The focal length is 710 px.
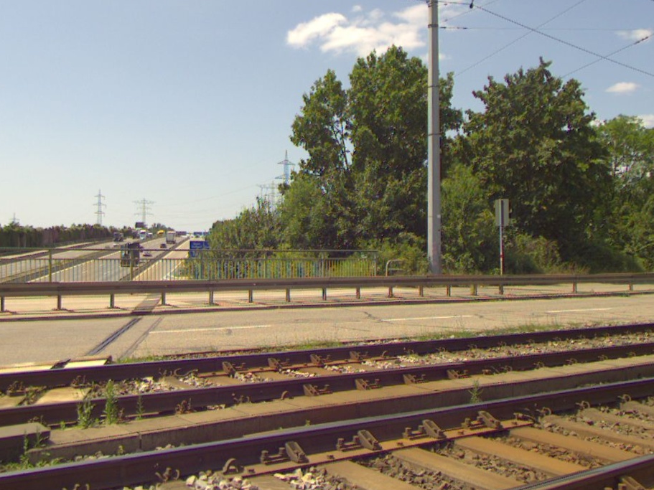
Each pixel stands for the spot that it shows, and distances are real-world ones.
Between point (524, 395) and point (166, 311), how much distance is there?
423 inches

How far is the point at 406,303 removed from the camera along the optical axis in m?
21.8

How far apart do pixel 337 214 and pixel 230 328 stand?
60.3 feet

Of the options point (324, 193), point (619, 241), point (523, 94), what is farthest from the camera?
point (619, 241)

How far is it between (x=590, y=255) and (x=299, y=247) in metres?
16.2

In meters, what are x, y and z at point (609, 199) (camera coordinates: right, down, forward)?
(17.60, -2.79, 48.67)

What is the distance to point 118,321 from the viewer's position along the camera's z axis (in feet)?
49.2

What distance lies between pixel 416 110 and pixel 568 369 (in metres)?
25.2

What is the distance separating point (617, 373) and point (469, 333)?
3.71 m

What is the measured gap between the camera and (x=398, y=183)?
32576 millimetres

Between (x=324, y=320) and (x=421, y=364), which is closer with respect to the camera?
(x=421, y=364)

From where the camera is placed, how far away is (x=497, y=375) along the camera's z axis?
8212mm

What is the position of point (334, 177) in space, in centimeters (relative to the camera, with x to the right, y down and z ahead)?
(27, -301, 3341)

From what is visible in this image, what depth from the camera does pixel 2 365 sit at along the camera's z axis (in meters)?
8.57

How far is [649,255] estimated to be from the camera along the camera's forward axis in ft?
140

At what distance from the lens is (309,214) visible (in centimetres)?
3089

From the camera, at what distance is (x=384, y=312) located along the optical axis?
18157 millimetres

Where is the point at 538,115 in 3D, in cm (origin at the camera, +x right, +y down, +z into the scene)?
(1026, -621, 3734)

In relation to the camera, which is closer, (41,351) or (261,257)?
(41,351)

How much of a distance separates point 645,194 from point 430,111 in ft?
68.0

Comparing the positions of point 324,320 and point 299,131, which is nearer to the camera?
point 324,320

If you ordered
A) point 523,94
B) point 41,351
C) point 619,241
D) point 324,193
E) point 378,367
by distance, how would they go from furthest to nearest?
point 619,241
point 523,94
point 324,193
point 41,351
point 378,367

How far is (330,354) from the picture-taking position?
919cm
